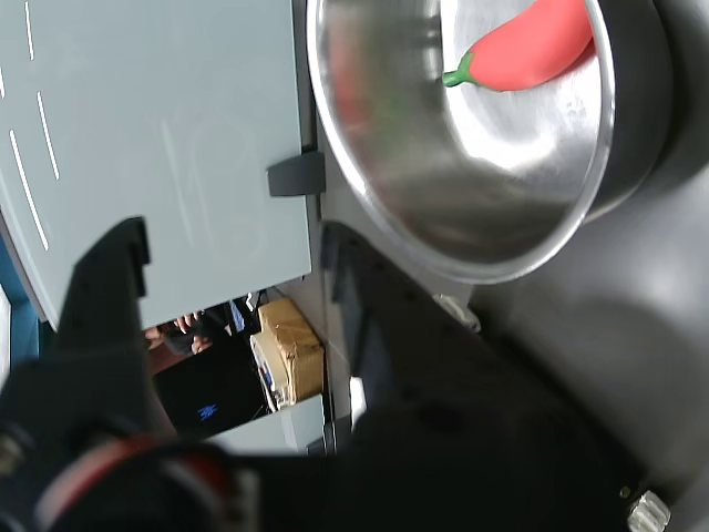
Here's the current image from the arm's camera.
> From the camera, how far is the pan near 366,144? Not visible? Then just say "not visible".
Looks like 11.8 in.
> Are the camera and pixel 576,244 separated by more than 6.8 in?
Yes
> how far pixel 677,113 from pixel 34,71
~20.2 in
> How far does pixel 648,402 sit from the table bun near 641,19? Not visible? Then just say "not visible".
not visible
